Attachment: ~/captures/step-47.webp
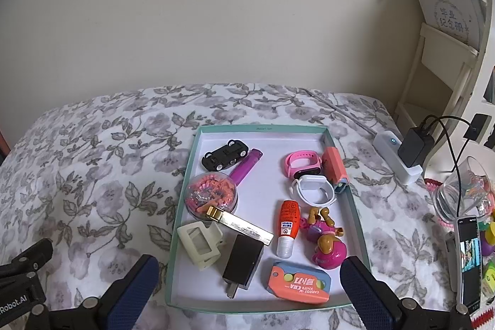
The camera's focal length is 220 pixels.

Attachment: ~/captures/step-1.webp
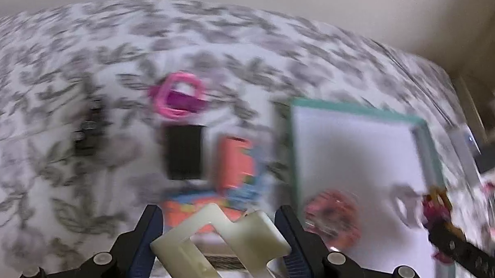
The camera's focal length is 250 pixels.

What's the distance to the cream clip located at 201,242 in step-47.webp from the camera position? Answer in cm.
about 24.8 cm
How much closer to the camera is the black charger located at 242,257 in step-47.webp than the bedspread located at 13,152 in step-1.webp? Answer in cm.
4.2 cm
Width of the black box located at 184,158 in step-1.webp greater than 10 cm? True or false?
false
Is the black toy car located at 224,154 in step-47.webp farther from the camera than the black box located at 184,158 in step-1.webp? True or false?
true
